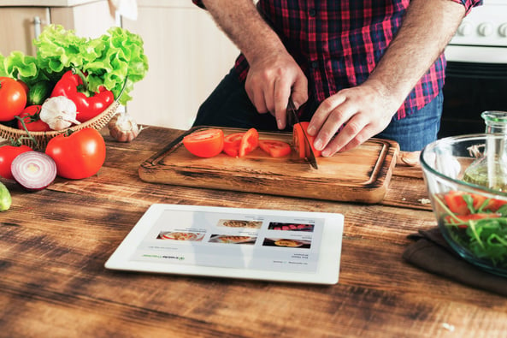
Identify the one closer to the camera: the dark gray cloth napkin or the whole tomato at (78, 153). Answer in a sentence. Out of the dark gray cloth napkin and the whole tomato at (78, 153), closest to the camera is the dark gray cloth napkin.
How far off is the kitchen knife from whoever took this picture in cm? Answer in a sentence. The kitchen knife sits 120.3 cm from the camera.
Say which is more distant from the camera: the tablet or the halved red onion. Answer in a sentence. Of the tablet and the halved red onion, the one with the larger depth is the halved red onion.
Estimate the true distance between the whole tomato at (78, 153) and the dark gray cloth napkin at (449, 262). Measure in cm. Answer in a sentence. Measured point to point, the whole tomato at (78, 153) and the dark gray cloth napkin at (449, 262) are 51.7 cm apart.
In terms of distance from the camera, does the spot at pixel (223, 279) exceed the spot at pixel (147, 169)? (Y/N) N
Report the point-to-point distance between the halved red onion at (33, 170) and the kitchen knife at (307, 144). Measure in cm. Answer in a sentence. The real-world distance between the halved red onion at (33, 170) and the kitchen knife at (307, 144) is approximately 37.5 cm.
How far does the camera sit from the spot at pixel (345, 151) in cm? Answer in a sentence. The camera is separated from the spot at pixel (345, 151) by 124.5 cm.
